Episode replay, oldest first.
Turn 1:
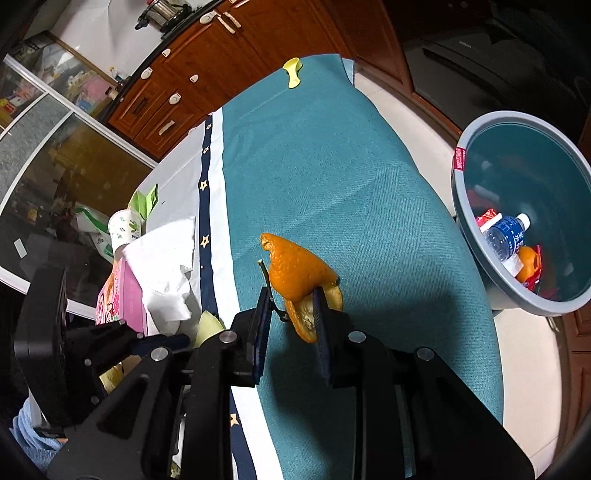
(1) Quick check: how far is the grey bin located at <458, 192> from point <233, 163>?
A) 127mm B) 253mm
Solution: B)
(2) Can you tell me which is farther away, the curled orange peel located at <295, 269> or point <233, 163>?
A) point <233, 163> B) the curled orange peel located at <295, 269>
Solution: A)
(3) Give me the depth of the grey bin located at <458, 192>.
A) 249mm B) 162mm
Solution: B)
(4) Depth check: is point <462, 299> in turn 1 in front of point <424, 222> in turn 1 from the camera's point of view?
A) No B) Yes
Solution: B)
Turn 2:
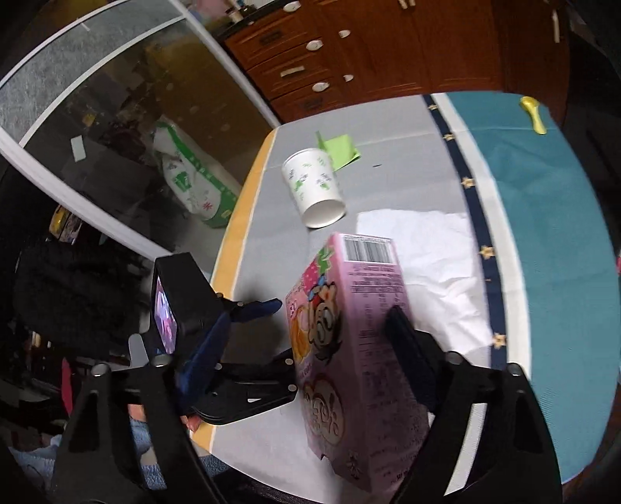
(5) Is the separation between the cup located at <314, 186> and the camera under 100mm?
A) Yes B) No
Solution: B)
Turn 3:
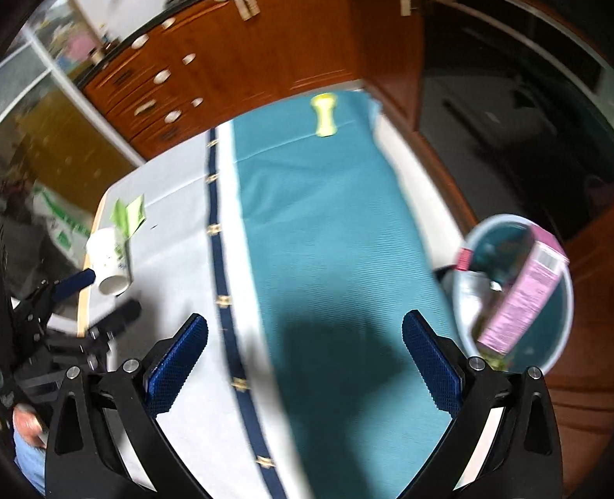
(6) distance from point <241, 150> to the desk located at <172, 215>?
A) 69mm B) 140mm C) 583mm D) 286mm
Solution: B)
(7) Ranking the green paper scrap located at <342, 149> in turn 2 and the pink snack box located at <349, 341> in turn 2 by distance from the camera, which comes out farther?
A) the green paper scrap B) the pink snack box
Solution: A)
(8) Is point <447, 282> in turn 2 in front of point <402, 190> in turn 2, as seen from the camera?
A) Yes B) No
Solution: A)
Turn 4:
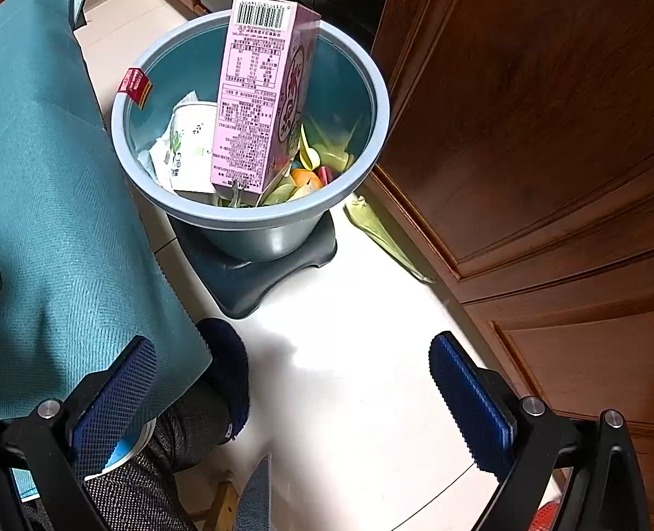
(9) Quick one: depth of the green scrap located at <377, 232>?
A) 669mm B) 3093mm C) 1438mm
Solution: A)
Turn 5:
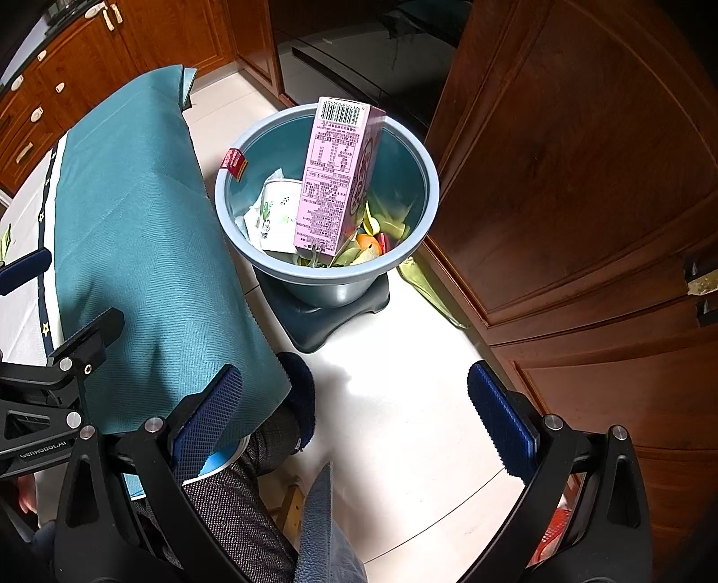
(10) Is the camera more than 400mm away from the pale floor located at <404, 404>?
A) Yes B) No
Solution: A)
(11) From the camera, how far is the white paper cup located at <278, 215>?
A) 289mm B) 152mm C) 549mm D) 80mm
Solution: A)
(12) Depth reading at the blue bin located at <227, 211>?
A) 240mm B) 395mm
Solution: A)
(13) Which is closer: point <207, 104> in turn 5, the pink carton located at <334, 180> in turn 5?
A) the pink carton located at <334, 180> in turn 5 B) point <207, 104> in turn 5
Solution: A)
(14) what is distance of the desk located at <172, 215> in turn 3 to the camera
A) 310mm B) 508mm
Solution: A)
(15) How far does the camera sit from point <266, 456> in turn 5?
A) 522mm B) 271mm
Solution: B)
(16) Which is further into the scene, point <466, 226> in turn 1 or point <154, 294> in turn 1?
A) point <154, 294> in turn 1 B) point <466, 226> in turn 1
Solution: A)
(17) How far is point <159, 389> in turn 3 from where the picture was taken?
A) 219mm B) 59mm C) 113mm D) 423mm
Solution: B)
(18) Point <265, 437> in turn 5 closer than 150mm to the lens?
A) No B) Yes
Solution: A)
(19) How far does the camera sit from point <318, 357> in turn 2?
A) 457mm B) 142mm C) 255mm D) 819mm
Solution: B)
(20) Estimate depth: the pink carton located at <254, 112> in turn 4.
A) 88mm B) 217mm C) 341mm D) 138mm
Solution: B)
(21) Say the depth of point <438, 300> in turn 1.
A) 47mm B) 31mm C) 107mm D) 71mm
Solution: C)
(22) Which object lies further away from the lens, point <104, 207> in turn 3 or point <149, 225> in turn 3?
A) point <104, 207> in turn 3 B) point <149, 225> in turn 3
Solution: A)
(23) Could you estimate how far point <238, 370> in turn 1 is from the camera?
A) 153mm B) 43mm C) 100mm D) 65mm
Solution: D)
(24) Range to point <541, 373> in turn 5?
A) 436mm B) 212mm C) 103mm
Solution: A)
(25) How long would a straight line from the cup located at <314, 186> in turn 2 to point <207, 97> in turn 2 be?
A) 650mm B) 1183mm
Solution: B)
